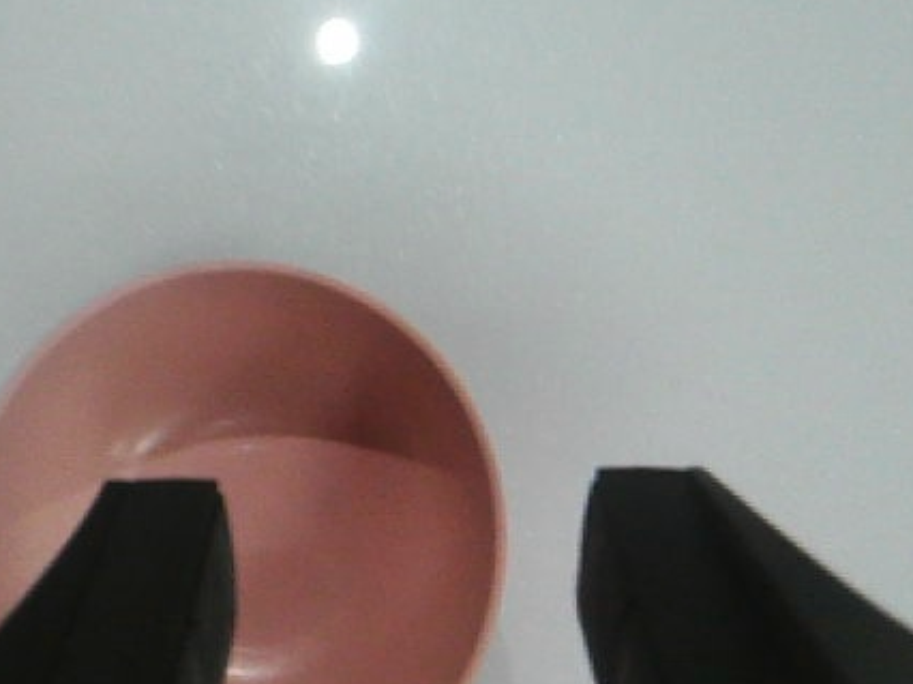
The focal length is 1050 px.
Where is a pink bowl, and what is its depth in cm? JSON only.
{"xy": [264, 380], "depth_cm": 29.5}
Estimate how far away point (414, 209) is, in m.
0.334
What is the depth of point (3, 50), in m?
0.355
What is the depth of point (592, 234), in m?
0.331
